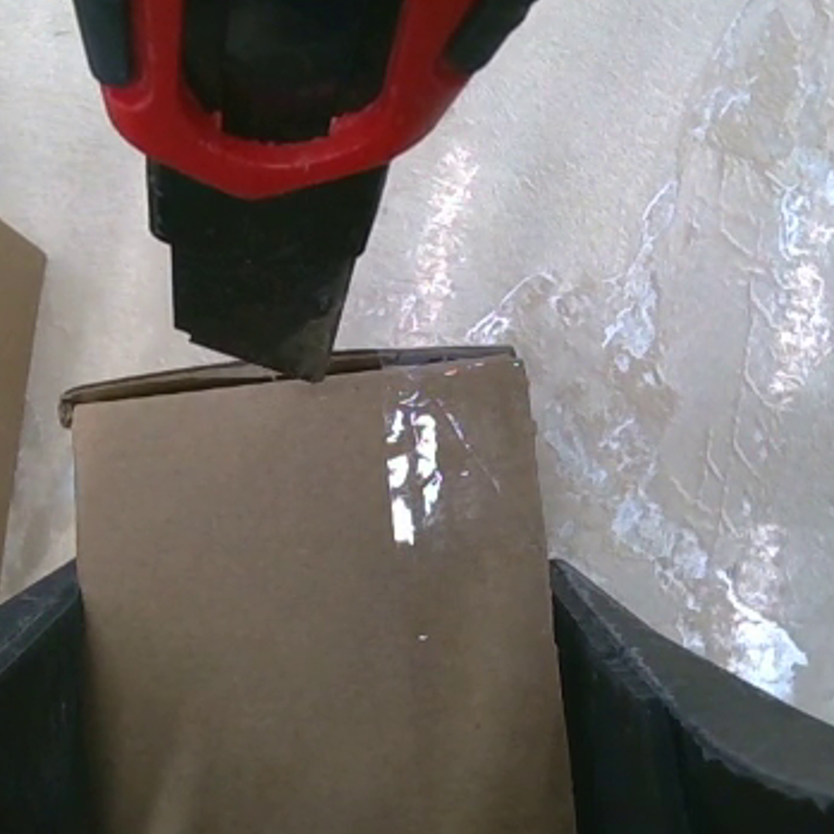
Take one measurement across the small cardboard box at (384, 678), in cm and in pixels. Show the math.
Actual span ≈ 5.6 cm
Edge pixels: (92, 697), (555, 668)
Apparent span = √((555 - 92)² + (697 - 668)²) = 464 px
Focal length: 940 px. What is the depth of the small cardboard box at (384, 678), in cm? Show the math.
Depth = focal length · actual span / apparent span = 940 · 5.6 / 464 = 11.3 cm
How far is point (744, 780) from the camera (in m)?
0.07
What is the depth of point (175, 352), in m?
0.23
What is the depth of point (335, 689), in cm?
11.1
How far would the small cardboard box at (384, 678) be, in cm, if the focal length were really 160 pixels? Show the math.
Depth = focal length · actual span / apparent span = 160 · 5.6 / 464 = 1.9 cm
